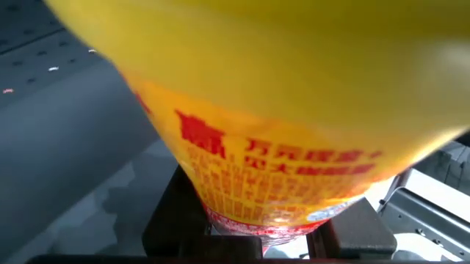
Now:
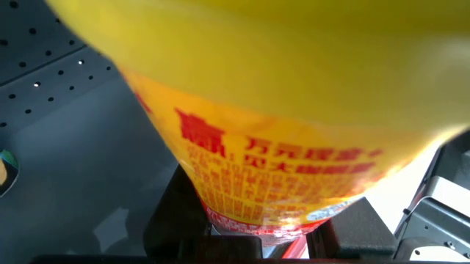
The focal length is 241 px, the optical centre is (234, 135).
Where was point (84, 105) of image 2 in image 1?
[41, 106]
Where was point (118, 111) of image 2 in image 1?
[80, 112]
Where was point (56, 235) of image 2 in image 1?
out of view
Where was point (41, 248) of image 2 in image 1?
out of view
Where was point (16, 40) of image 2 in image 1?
out of view
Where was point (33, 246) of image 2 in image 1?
out of view
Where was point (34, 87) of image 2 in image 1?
out of view
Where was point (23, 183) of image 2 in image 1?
out of view
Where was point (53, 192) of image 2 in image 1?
out of view
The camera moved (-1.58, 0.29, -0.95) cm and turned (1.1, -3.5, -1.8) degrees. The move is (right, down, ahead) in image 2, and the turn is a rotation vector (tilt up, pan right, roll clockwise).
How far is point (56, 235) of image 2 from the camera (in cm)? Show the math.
Match in image 1: out of view, so can't triangulate
Depth by eye ~ 20.4 cm
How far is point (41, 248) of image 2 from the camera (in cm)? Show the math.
Match in image 1: out of view, so can't triangulate
Depth by eye ~ 19.7 cm
